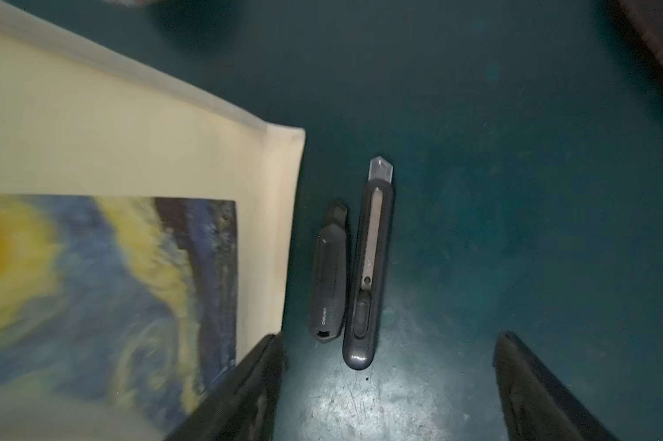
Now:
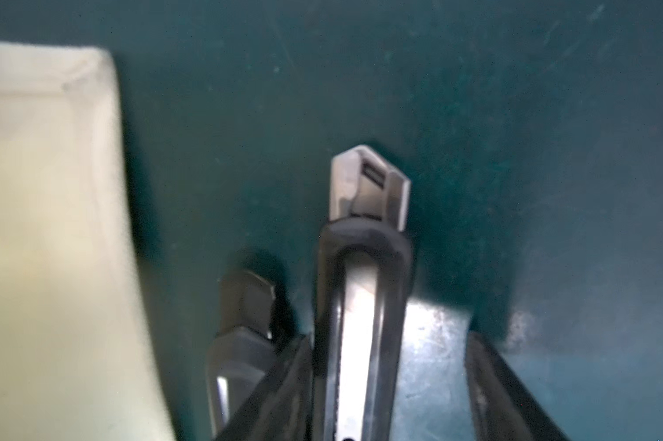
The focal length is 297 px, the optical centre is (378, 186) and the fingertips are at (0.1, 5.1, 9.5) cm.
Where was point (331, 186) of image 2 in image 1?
[369, 169]
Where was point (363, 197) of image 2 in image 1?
[379, 173]
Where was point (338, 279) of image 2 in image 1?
[370, 197]
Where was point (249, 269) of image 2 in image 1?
[335, 206]
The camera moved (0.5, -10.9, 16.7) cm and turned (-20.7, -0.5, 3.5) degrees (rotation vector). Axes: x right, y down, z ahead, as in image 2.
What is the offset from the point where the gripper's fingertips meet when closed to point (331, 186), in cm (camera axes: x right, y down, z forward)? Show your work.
Match in image 1: (369, 169)
Lens distortion: small
With the camera's turn undone = (369, 169) rotated by (20.7, 0.5, -3.5) degrees = (366, 55)
Shift in y = 55 - 186 = -131 px
Pixels from centre = 55 - 186 = -131 px
Depth = (focal length × move down - pixels from centre × move ahead) / shift = (297 × (-10.9) - (-131) × 16.7) / (-131) = (-3237.3 - (-2187.7)) / (-131) = -1049.6 / (-131) = 8.0 cm
Right of the camera = (x - centre x) × depth / focal length = (331 - 378) × 8.0 / 297 = -1.3 cm
Down from the camera = (y - centre y) × depth / focal length = (186 - 186) × 8.0 / 297 = 0.0 cm
Offset = (right, down, depth) - fingertips = (-1.3, 0.0, 8.0) - (0.1, 5.1, 9.5) = (-1.4, -5.1, -1.5) cm
Between the fingers? no
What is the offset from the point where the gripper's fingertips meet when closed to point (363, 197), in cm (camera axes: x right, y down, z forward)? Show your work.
Match in image 1: (379, 173)
Lens distortion: small
With the camera's turn undone = (379, 173) rotated by (20.7, 0.5, -3.5) degrees = (377, 59)
Shift in y = 59 - 197 = -138 px
Pixels from centre = 59 - 186 = -127 px
Depth = (focal length × move down - pixels from centre × move ahead) / shift = (297 × (-10.9) - (-127) × 16.7) / (-138) = (-3237.3 - (-2120.9)) / (-138) = -1116.4 / (-138) = 8.1 cm
Right of the camera = (x - centre x) × depth / focal length = (363 - 378) × 8.1 / 297 = -0.4 cm
Down from the camera = (y - centre y) × depth / focal length = (197 - 186) × 8.1 / 297 = 0.3 cm
Offset = (right, down, depth) - fingertips = (-0.4, 0.3, 8.1) - (0.1, 5.1, 9.5) = (-0.5, -4.8, -1.4) cm
Between the fingers? no
